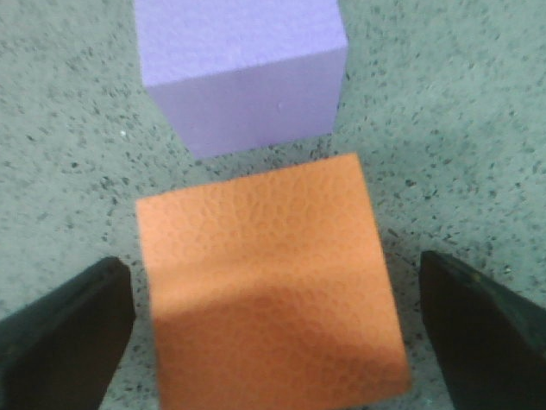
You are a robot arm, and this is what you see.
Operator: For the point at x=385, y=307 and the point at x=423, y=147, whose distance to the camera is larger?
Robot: the point at x=423, y=147
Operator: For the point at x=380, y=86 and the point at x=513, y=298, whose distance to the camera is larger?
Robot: the point at x=380, y=86
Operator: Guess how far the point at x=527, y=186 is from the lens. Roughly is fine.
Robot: It's roughly 7 in from the lens.
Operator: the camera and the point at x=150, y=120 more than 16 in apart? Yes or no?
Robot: no
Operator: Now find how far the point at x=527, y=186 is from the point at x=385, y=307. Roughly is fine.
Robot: The distance is about 4 in.
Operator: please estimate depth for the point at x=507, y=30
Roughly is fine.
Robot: The depth is 7 in.
